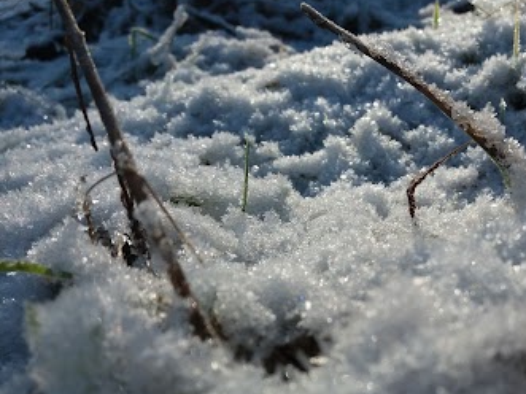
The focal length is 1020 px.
<question>How far off is the frost-covered stick at column 429, row 92 from whoever took this picture?
A) 32.0cm
B) 59.1cm
C) 109.2cm
D) 201.5cm</question>
<answer>A</answer>
<question>For this image, determine the depth of the spot at column 216, row 191.
A) 142.1cm
B) 275.4cm
C) 37.8cm
D) 73.3cm</question>
<answer>C</answer>
<question>What is the depth value of the spot at column 189, row 309?
A) 16.3cm
B) 25.5cm
C) 40.0cm</question>
<answer>B</answer>
<question>please estimate depth for the spot at column 488, row 385
A) 22.5cm
B) 44.0cm</question>
<answer>A</answer>
<question>How far are the frost-covered stick at column 429, row 92 and the spot at column 488, row 385 from each other?
A) 17.5cm
B) 24.6cm
C) 12.5cm
D) 34.5cm</question>
<answer>C</answer>
<question>Please tell me the depth of the spot at column 383, row 312 as seen from the camera.
A) 67.9cm
B) 23.9cm
C) 40.3cm
D) 114.5cm</question>
<answer>B</answer>
<question>What is the Euclidean distance between the spot at column 216, row 191 and the spot at column 383, row 312?
A) 15.6cm
B) 10.6cm
C) 7.2cm
D) 4.9cm</question>
<answer>A</answer>
